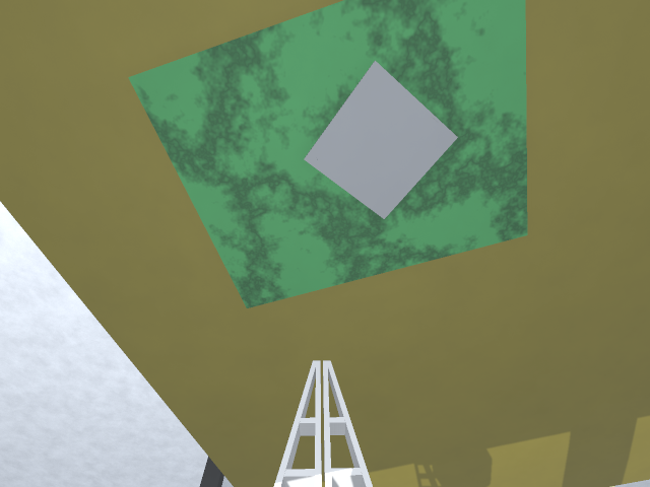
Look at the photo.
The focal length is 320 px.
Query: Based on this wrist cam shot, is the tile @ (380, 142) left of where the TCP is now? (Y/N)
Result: N
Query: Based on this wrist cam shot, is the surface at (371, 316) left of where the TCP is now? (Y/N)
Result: N
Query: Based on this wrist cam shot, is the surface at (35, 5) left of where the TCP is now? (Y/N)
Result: Y
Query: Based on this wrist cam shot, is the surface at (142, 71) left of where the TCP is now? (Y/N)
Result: Y
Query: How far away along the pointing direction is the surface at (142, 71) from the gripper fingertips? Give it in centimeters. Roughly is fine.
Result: 18 cm
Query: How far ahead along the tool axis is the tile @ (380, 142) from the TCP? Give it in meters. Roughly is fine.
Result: 0.18 m
